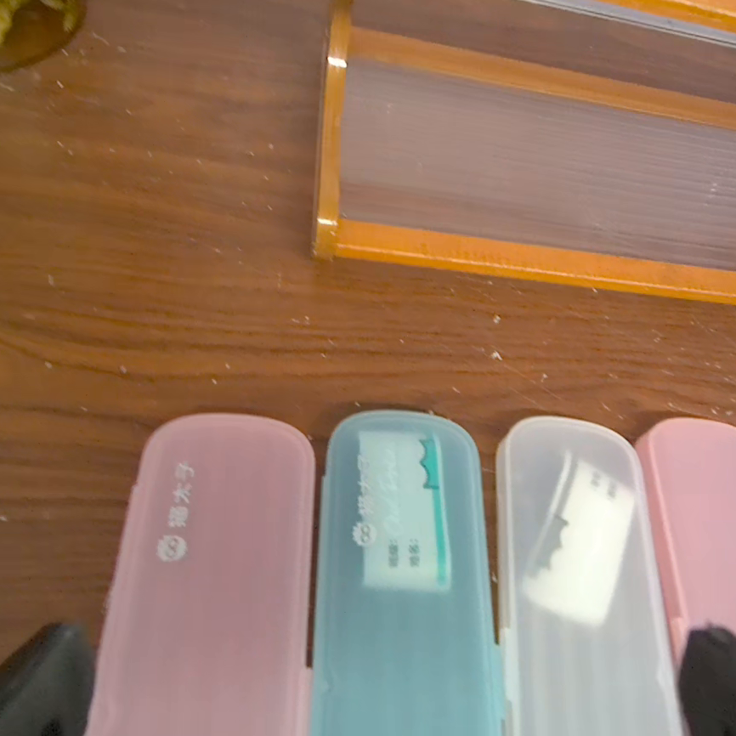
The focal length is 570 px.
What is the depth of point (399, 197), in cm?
35.8
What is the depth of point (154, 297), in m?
0.304
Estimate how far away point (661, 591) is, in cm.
27.2
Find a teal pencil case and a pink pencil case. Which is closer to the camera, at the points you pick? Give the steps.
Teal pencil case: at (404, 654), depth: about 23.1 cm
Pink pencil case: at (200, 697), depth: about 20.9 cm
Comparison: 20.9 < 23.1
Closer: pink pencil case
